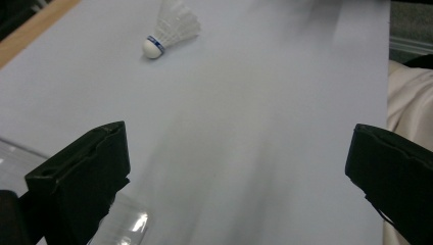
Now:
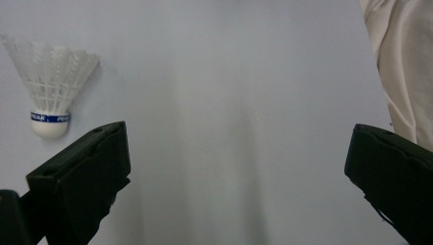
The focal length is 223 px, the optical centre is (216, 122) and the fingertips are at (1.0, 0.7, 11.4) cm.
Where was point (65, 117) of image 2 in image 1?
[162, 49]
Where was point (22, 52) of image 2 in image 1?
[169, 2]
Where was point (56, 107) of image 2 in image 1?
[163, 39]
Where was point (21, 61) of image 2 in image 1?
[165, 7]
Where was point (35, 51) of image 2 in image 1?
[175, 4]
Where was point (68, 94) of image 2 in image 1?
[173, 36]
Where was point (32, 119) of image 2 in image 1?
[146, 39]
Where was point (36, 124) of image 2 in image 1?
[147, 42]
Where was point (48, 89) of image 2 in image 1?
[166, 26]
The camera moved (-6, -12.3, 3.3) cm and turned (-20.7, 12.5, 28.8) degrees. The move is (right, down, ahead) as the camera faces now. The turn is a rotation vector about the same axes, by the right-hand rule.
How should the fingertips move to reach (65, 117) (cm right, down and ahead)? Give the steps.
In image 1: (162, 49)
Lens distortion: small
Corrected for the turn = (162, 49) rotated by (20.7, -12.5, -28.8) degrees = (29, -4)
Parallax in y = -4 − 117 = -121 px
Pixels from centre = -4 − 122 = -126 px
Depth = (focal length × move down − pixels from centre × move ahead) / parallax = (223 × (-12.3) − (-126) × 3.3) / (-121) = (-2742.9 − (-415.8)) / (-121) = -2327.1 / (-121) = 19.2 cm
Right of the camera ≈ -13.2 cm
Down from the camera ≈ -0.5 cm
Offset = (right, down, depth) − fingertips = (-13.2, -0.5, 19.2) − (1.0, 0.7, 11.4) = (-14.2, -1.2, 7.8) cm
If I closed now, would that point be between the fingertips? no
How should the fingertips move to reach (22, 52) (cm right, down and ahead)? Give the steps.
In image 1: (169, 2)
Lens distortion: small
Corrected for the turn = (169, 2) rotated by (20.7, -12.5, -28.8) degrees = (-14, -80)
Parallax in y = -80 − 52 = -132 px
Pixels from centre = -80 − 122 = -202 px
Depth = (focal length × move down − pixels from centre × move ahead) / parallax = (223 × (-12.3) − (-202) × 3.3) / (-132) = (-2742.9 − (-666.6)) / (-132) = -2076.3 / (-132) = 15.7 cm
Right of the camera ≈ -13.8 cm
Down from the camera ≈ -5.0 cm
Offset = (right, down, depth) − fingertips = (-13.8, -5.0, 15.7) − (1.0, 0.7, 11.4) = (-14.8, -5.7, 4.3) cm
If I closed now, would that point be between the fingertips? no
